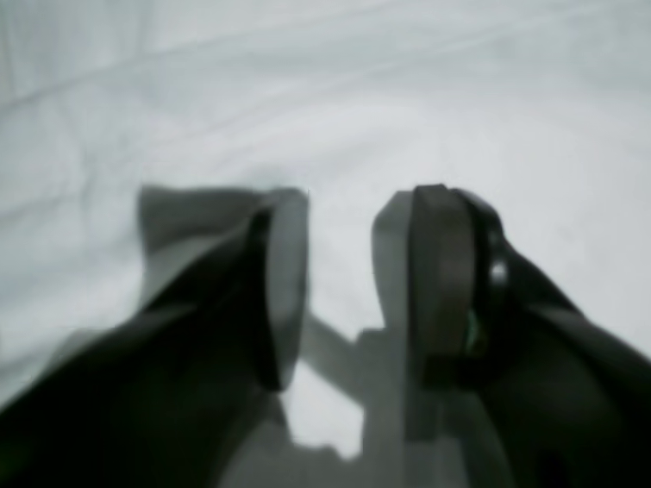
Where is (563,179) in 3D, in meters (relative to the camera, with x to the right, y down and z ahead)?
(0.065, -0.018, 0.122)

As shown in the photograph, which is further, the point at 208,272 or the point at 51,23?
the point at 51,23

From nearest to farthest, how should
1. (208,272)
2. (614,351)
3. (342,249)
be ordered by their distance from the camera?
(614,351)
(208,272)
(342,249)

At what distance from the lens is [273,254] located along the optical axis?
0.10 metres

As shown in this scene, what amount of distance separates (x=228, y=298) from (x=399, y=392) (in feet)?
0.19

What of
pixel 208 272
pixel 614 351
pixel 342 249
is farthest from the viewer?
pixel 342 249

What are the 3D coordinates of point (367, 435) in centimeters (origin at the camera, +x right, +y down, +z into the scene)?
(1.1, 5.0, 11.9)

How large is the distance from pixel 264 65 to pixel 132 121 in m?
0.04

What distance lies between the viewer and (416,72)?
13.2 centimetres

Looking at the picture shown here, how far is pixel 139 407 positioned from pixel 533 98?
4.78 inches

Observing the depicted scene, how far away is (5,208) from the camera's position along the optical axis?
13.6cm

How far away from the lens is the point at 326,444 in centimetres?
12.1

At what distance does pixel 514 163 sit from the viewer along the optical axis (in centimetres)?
12.5

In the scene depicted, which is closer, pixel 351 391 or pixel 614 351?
pixel 614 351

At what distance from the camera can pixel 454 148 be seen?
0.13m

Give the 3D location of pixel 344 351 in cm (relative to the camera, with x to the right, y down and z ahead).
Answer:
(0.5, 2.8, 12.3)

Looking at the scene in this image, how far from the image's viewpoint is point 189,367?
3.06 inches

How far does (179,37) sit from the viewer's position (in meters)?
0.14

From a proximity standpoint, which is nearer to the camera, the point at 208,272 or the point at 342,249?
the point at 208,272

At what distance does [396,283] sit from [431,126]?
45 millimetres

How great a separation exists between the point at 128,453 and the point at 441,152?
0.10m

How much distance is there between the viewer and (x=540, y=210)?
0.399 feet

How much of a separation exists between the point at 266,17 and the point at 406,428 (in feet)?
0.40
